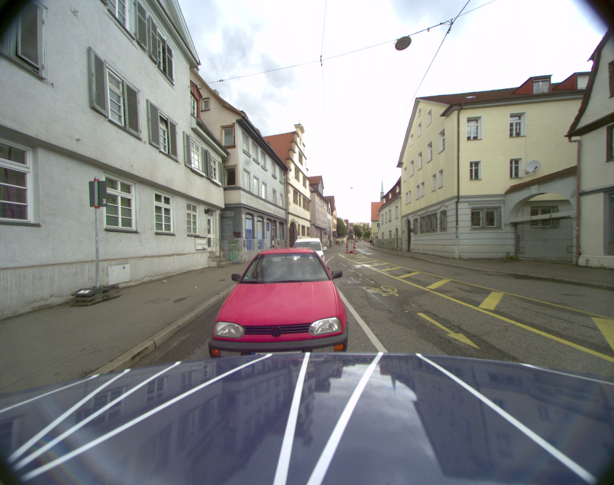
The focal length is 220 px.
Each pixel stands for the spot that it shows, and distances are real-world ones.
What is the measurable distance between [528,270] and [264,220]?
1598 cm

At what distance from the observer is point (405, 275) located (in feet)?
28.0

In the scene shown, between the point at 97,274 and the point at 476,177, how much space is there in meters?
26.7

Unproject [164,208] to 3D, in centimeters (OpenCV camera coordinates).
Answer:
(-596, -153, 896)

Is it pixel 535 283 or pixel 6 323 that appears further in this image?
pixel 535 283

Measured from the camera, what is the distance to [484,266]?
34.8ft

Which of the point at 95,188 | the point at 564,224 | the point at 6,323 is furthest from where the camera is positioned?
the point at 564,224

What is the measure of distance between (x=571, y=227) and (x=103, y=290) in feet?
59.7

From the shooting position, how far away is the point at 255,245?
53.2ft

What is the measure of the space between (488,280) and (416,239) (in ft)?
34.5

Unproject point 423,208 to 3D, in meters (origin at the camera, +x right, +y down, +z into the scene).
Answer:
(8.95, -2.79, 16.74)

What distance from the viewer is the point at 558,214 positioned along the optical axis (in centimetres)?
1046

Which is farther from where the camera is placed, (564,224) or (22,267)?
(564,224)

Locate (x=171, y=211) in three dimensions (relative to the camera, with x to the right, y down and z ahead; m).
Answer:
(-5.86, -1.42, 9.22)

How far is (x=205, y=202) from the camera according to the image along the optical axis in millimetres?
11608

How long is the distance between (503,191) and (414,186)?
227 inches

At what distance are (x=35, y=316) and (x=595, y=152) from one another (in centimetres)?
1889

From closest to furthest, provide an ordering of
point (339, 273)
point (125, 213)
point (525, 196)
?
point (125, 213) → point (339, 273) → point (525, 196)

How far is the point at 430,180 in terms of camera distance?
54.0ft

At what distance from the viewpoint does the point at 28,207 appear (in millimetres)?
4580

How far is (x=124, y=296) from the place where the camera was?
624cm

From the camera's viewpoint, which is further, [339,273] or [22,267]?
[339,273]

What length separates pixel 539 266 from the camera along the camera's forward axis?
32.2ft
